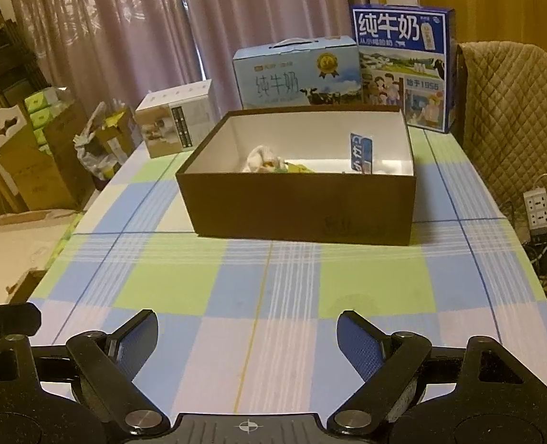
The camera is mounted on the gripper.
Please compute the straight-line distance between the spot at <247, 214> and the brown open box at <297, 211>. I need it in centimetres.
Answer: roughly 7.5 centimetres
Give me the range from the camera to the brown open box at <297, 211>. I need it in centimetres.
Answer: roughly 49.8 centimetres
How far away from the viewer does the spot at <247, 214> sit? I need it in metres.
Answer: roughly 0.524 metres
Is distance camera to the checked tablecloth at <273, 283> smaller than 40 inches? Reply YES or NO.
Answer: YES
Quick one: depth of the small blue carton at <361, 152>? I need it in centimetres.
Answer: roughly 61.4 centimetres
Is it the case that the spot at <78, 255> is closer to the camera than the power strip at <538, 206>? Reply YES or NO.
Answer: YES
